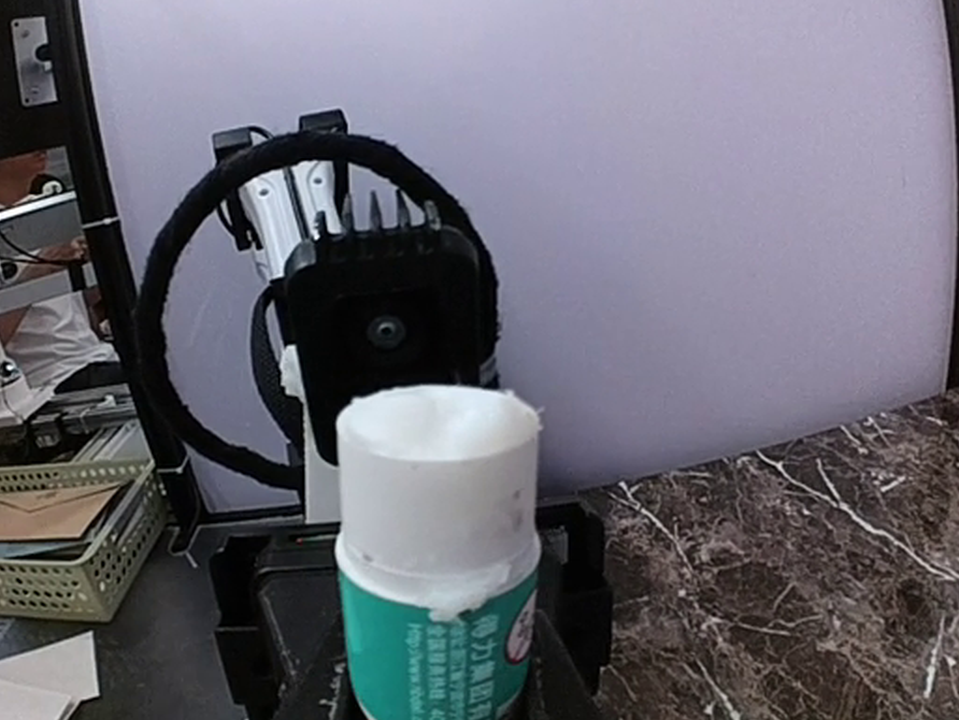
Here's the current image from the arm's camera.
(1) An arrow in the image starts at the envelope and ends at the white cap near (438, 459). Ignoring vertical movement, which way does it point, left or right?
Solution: right
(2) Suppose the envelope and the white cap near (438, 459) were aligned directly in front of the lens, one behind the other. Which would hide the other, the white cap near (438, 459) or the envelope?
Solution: the white cap
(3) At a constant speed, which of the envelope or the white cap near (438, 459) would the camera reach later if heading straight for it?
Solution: the envelope
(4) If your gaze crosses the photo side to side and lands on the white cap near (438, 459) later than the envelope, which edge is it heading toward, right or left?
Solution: right
